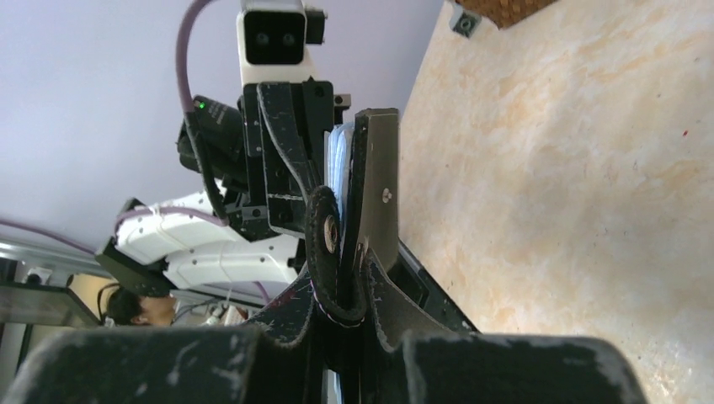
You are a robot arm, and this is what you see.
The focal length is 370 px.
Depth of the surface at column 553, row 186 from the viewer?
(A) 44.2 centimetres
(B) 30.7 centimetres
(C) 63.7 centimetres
(B)
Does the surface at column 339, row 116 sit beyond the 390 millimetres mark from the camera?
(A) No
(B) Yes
(A)
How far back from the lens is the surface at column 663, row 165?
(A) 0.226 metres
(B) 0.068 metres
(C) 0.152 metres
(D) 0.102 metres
(A)
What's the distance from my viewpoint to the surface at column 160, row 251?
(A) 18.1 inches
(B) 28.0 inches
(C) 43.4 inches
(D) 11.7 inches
(A)
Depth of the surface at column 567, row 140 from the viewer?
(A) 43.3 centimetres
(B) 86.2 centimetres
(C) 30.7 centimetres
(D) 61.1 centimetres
(C)
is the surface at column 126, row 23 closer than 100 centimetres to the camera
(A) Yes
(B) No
(A)
